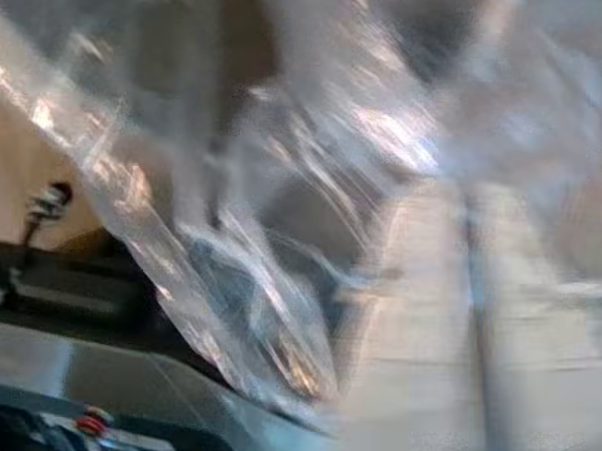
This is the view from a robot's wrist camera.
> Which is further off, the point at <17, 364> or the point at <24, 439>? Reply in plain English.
The point at <24, 439> lies farther out.
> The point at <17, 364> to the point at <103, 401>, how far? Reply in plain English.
They're about 7.3 cm apart.
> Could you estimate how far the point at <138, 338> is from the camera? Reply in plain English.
It's about 47.4 cm away.
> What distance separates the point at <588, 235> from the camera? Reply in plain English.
51.1 cm from the camera.
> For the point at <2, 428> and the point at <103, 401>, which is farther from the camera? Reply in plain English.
The point at <2, 428> is further.
